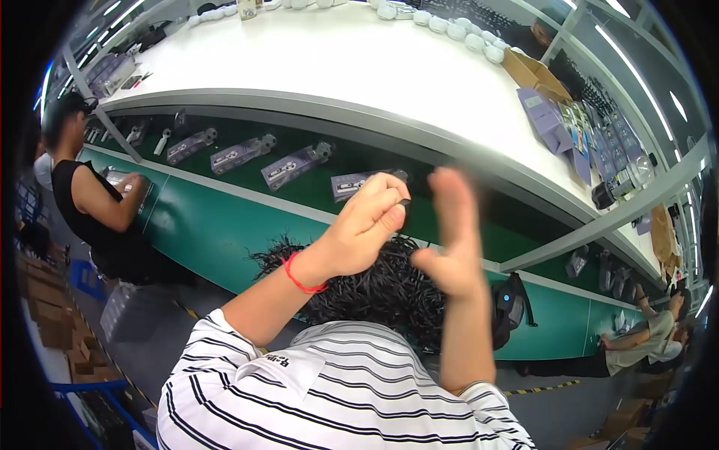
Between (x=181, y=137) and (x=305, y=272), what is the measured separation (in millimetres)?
1219

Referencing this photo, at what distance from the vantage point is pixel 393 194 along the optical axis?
0.829 ft

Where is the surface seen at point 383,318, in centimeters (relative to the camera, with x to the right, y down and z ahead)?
(5.3, 27.6, 66.4)

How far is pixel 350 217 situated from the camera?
0.24 meters

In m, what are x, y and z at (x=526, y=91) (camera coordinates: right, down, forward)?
(0.452, -0.382, 0.443)

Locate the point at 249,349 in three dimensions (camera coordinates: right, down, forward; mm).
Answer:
(-174, 182, 276)

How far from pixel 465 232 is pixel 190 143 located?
1230mm

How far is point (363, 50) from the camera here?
47.7 cm

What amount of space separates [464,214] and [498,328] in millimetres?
693

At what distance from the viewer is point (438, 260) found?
0.828 feet

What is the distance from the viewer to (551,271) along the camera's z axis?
84.9 cm

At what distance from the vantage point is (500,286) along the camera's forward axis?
2.462ft

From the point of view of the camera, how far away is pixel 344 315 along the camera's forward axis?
65.5 centimetres

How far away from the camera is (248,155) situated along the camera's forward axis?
0.86m

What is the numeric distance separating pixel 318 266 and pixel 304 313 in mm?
526

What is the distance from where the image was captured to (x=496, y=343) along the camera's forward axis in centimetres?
68.3
